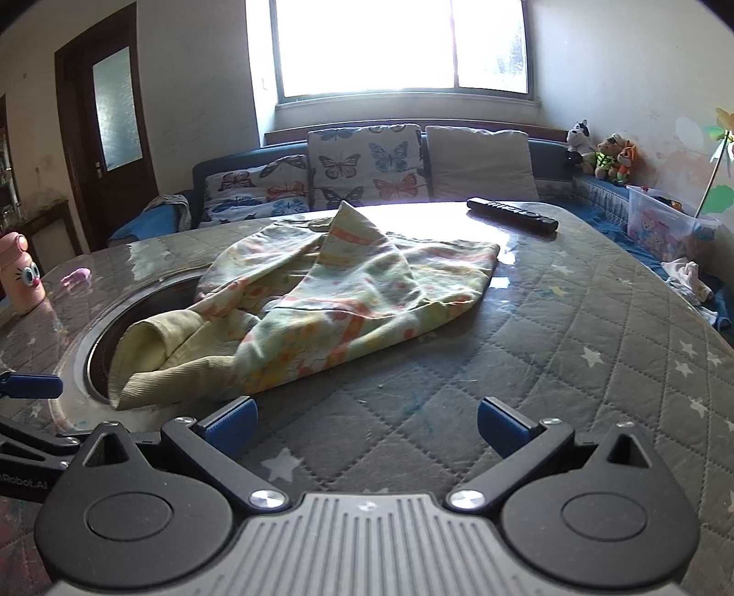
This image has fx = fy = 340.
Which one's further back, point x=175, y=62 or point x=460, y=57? point x=460, y=57
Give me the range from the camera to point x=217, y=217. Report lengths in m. roughly 1.54 meters
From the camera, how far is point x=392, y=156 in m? roughly 1.61 meters
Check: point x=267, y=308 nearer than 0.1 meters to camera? no
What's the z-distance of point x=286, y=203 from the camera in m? roughly 1.62 meters
